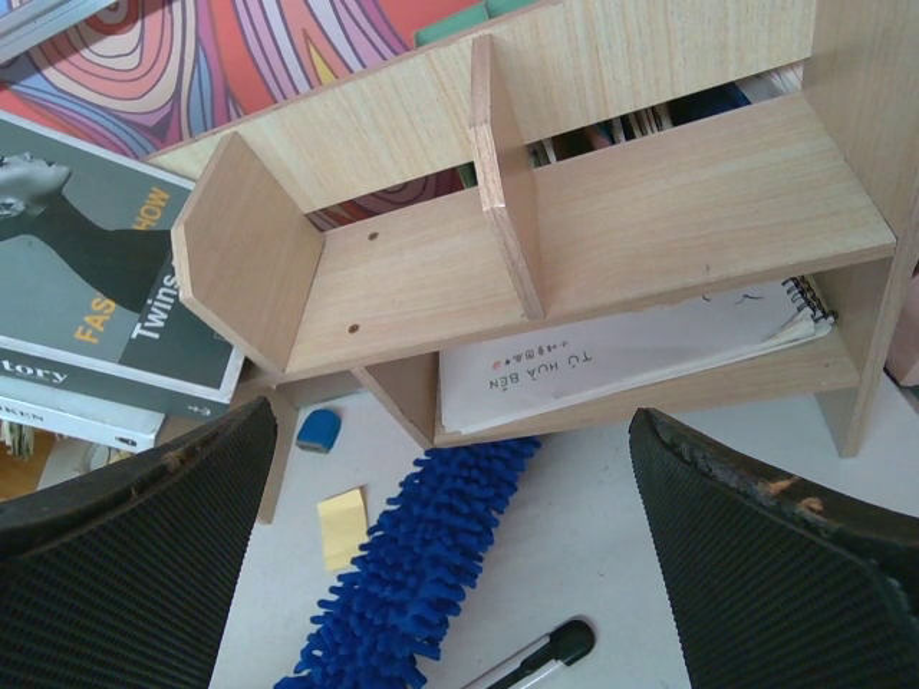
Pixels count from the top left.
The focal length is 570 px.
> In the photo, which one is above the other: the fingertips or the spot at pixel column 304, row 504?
The fingertips
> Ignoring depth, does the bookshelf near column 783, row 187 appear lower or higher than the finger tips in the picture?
Higher
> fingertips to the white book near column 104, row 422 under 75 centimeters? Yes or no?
Yes
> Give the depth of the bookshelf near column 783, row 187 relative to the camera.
Approx. 32.8 centimeters
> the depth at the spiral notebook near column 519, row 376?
Approx. 46.0 centimeters
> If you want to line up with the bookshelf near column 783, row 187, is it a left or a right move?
Right
